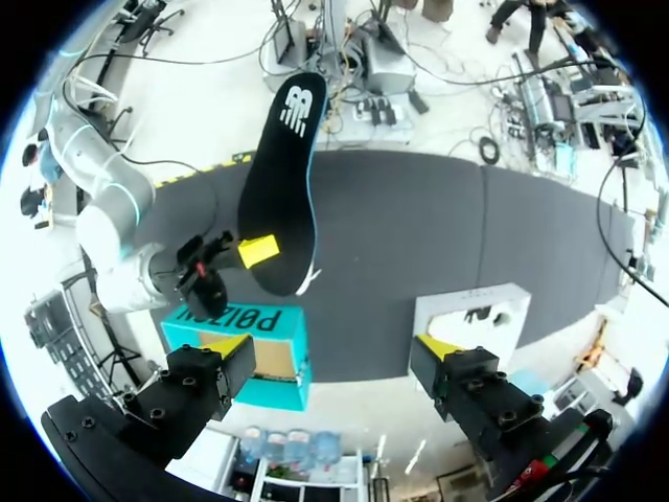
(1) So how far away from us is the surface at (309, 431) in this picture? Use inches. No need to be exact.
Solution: 74 in.
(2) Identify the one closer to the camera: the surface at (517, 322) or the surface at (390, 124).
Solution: The surface at (517, 322).
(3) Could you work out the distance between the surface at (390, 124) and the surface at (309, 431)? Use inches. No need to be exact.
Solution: 112 in.
